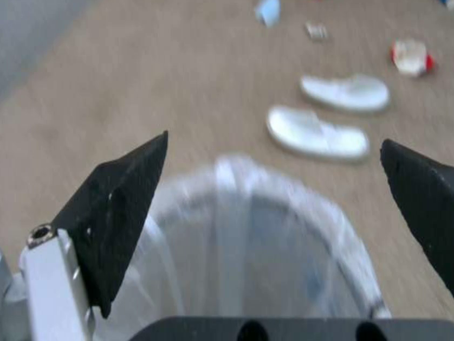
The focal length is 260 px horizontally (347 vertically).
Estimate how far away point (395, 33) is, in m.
1.001
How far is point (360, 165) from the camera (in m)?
0.640
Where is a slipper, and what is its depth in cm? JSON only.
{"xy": [297, 128], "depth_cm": 66.3}
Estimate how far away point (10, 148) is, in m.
0.622
